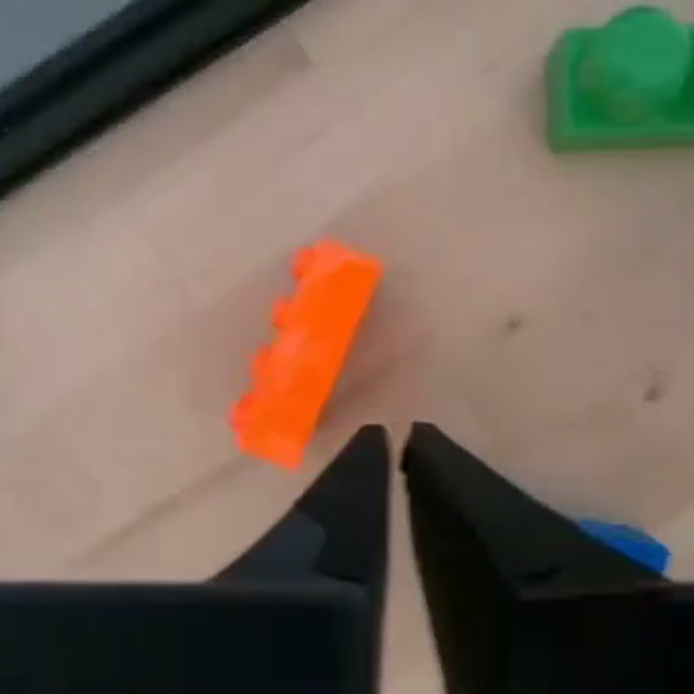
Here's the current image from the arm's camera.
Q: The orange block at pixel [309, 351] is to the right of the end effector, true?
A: no
